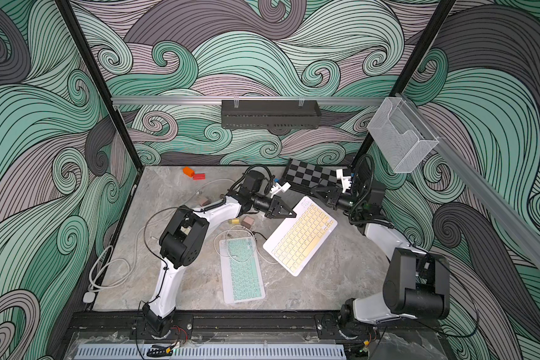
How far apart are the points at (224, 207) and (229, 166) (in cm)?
64.1
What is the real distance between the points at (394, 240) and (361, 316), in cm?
24.7
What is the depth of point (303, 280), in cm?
85.4
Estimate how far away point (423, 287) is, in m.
0.452
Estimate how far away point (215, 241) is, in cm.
94.7
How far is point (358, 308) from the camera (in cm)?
63.2
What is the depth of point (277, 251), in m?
0.773
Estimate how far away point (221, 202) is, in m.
0.658
